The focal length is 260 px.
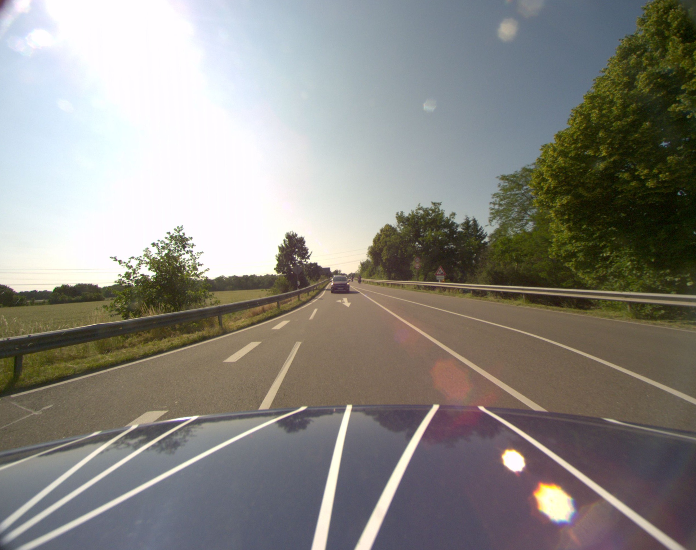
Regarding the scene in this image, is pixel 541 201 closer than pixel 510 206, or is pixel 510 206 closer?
pixel 541 201

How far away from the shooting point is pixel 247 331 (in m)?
8.25

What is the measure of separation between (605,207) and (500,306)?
17.5ft

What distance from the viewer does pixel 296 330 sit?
785cm

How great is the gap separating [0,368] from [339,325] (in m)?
6.80

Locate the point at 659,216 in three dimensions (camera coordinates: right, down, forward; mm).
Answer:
(10838, -2040, 8872)

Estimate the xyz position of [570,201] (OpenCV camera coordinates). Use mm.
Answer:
(7882, -2592, 9063)

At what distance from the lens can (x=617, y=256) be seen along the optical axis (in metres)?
9.91

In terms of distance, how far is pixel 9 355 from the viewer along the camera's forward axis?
407 cm

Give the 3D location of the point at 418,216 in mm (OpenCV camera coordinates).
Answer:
(7778, -6465, 28401)

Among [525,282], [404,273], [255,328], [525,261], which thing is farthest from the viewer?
[404,273]

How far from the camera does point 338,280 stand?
23.9 m

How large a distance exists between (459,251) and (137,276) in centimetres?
2475

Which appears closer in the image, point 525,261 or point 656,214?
point 656,214

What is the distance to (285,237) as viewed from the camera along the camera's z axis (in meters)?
32.8

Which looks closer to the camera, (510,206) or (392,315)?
(392,315)

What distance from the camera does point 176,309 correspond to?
10.6m

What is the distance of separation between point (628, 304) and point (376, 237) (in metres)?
37.5

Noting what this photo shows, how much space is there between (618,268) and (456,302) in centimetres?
629

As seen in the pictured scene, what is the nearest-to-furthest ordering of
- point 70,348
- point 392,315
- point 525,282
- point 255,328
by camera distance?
1. point 70,348
2. point 255,328
3. point 392,315
4. point 525,282

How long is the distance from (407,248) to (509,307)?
1781 centimetres

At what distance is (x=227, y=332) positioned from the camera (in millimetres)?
7853

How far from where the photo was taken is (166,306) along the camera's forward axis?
1004 centimetres
